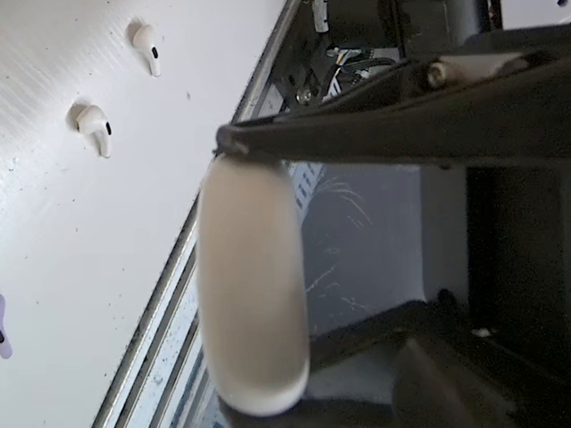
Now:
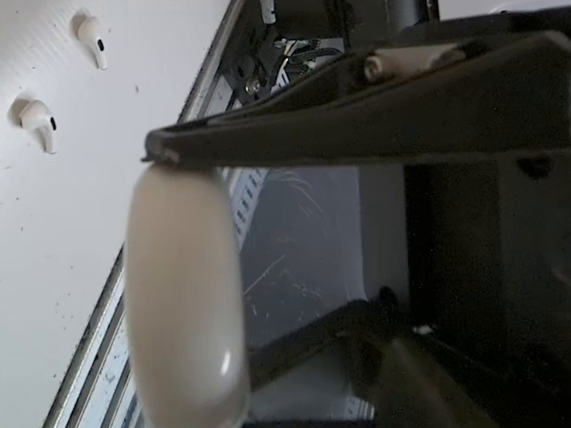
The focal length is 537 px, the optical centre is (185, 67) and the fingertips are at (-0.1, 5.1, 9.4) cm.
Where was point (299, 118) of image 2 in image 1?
[362, 118]
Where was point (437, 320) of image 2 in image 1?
[496, 324]
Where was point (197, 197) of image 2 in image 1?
[264, 186]
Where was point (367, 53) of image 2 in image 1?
[430, 59]
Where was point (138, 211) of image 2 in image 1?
[209, 197]
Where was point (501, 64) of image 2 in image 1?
[564, 73]
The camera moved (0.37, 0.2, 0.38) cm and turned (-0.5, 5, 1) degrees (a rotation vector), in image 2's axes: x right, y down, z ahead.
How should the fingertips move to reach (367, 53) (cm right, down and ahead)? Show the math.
Match in image 1: (430, 59)
Lens distortion: small
Without the rotation = (430, 59) rotated by (0.5, -5, -1) degrees = (375, 51)
Parallax in x = 375 - 367 = 8 px, too small to triangulate
Estimated depth: about 14.3 cm
Right of the camera = (x - centre x) * depth / focal length = (367 - 185) * 14.3 / 537 = 4.8 cm
Down from the camera = (y - centre y) * depth / focal length = (53 - 67) * 14.3 / 537 = -0.4 cm
Offset = (right, down, depth) - fingertips = (4.8, -0.4, 14.3) - (-0.1, 5.1, 9.4) = (4.9, -5.5, 4.9) cm
Between the fingers? no
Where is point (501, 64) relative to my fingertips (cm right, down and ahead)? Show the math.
Match in image 1: (564, 73)
Lens distortion: small
Without the rotation = (564, 73) rotated by (0.5, -5, -1) degrees = (498, 62)
Parallax in x = 498 - 501 = -3 px, too small to triangulate
Estimated depth: about 9.9 cm
Right of the camera = (x - centre x) * depth / focal length = (501 - 185) * 9.9 / 537 = 5.8 cm
Down from the camera = (y - centre y) * depth / focal length = (64 - 67) * 9.9 / 537 = -0.1 cm
Offset = (right, down, depth) - fingertips = (5.8, -0.1, 9.9) - (-0.1, 5.1, 9.4) = (5.9, -5.2, 0.5) cm
Between the fingers? no
